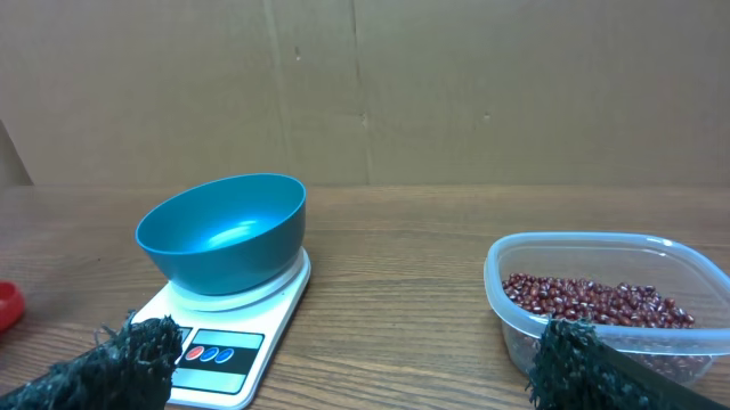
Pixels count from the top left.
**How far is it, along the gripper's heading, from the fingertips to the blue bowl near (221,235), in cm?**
Roughly 31.1 cm.

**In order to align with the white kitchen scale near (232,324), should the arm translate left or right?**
Left!

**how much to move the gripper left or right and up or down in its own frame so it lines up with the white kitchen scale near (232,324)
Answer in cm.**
You'd move 12.0 cm to the left and 16.9 cm down.

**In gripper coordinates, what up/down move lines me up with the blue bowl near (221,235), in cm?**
The up/down offset of the blue bowl near (221,235) from the tool axis, in the tool frame, is 14.6 cm down.

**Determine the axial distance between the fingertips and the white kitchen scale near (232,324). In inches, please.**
Roughly 7.4 in ahead of the tips.

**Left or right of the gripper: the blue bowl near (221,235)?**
Going by the photo, left.

